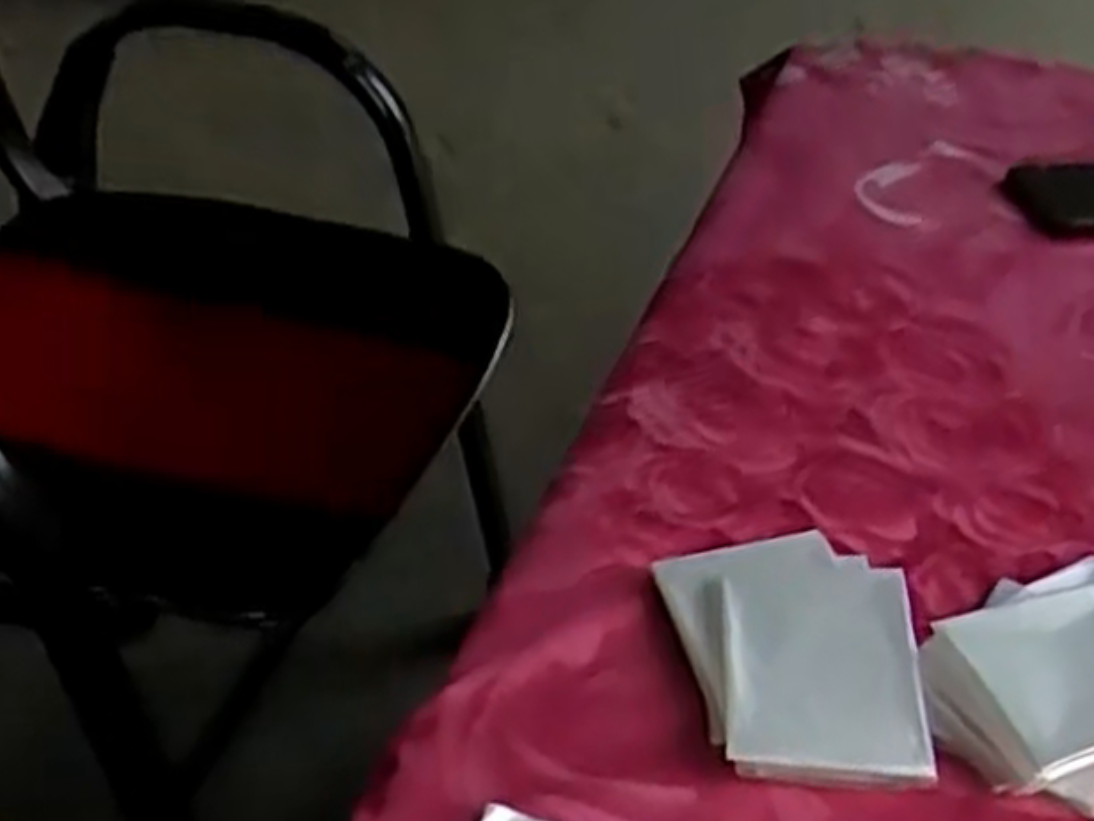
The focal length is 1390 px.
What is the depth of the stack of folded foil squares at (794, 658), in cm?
45.5
